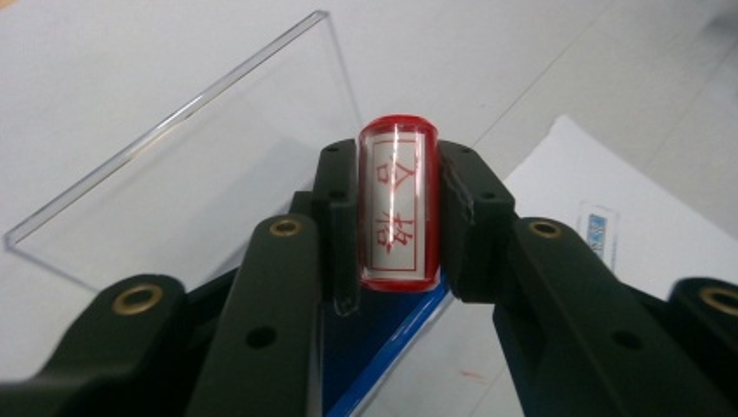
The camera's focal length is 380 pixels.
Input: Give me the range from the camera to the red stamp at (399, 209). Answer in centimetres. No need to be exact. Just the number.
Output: 10
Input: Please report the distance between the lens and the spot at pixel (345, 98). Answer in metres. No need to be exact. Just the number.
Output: 0.25
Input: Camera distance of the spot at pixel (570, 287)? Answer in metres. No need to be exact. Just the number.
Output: 0.06
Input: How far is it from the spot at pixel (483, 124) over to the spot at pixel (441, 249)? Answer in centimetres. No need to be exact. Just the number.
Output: 17
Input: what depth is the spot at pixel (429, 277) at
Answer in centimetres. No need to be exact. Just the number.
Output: 10
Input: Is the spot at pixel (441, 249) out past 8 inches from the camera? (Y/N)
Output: N
